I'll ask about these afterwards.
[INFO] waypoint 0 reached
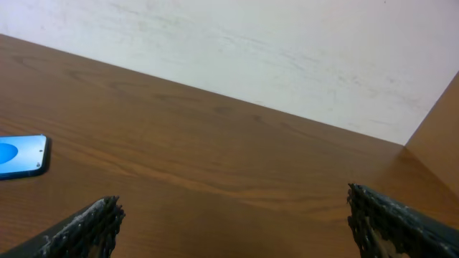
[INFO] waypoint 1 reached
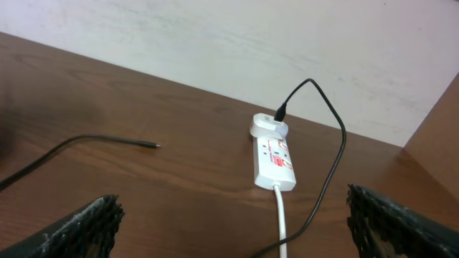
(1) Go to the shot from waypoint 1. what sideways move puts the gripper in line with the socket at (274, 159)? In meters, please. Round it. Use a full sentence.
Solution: The left/right displacement of the socket at (274, 159) relative to the tool tip is 0.07 meters right.
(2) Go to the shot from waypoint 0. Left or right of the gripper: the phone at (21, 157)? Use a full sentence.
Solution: Relative to the gripper, the phone at (21, 157) is on the left.
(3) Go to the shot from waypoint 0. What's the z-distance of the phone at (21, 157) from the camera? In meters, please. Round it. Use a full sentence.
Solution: The phone at (21, 157) sits 0.27 meters from the camera.
